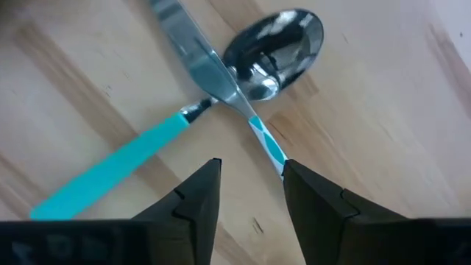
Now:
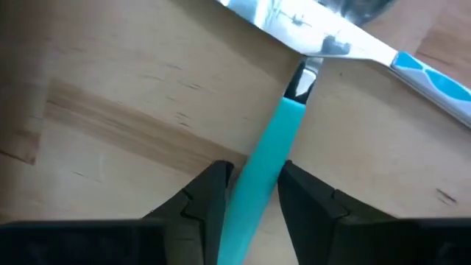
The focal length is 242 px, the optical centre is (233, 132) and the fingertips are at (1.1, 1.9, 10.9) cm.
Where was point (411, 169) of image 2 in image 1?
[243, 196]
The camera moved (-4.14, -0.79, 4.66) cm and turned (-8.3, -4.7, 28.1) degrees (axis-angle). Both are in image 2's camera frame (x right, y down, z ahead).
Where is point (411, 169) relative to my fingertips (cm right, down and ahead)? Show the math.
Same point in image 1: (243, 196)
Lens distortion: small
Without the rotation = (243, 196) rotated by (8.3, 4.7, -28.1) degrees = (282, 145)
Parallax in x = 282 − 411 = -129 px
Pixels from centre = 282 − 233 = 49 px
Depth = (focal length × move right − pixels from centre × move ahead) / parallax = (242 × (-4.14) − 49 × 4.66) / (-129) = (-1001.88 − 228.34) / (-129) = -1230.22 / (-129) = 9.5 cm
Right of the camera = (x − centre x) × depth / focal length = (411 − 233) × 9.5 / 242 = 7.0 cm
Down from the camera = (y − centre y) × depth / focal length = (169 − 132) × 9.5 / 242 = 1.5 cm
Offset = (right, down, depth) − fingertips = (7.0, 1.5, 9.5) − (1.1, 1.9, 10.9) = (5.9, -0.4, -1.4) cm
Between the fingers? no
